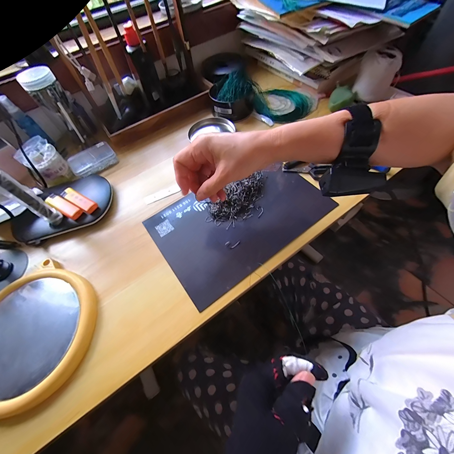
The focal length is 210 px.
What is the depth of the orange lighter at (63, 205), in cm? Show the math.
Endpoints: (47, 197), (80, 216)
Physical size ≈ 7.1 cm
Apparent size = √((80 − 47)² + (216 − 197)²) = 38 px
Distance = focal length × physical size / apparent size = 210 × 7.1 / 38 = 39.2 cm
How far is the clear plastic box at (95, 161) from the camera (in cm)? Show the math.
Endpoints: (72, 171), (113, 150)
Physical size ≈ 10.6 cm
Apparent size = √((113 − 72)² + (171 − 150)²) = 46 px
Distance = focal length × physical size / apparent size = 210 × 10.6 / 46 = 48.4 cm
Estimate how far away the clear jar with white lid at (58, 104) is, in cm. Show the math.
Endpoints: (20, 71), (90, 144)
Physical size ≈ 22.4 cm
Apparent size = √((90 − 20)² + (144 − 71)²) = 101 px
Distance = focal length × physical size / apparent size = 210 × 22.4 / 101 = 46.6 cm
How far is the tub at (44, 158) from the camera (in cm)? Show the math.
Endpoints: (25, 141), (71, 180)
Physical size ≈ 12.5 cm
Apparent size = √((71 − 25)² + (180 − 141)²) = 60 px
Distance = focal length × physical size / apparent size = 210 × 12.5 / 60 = 43.8 cm
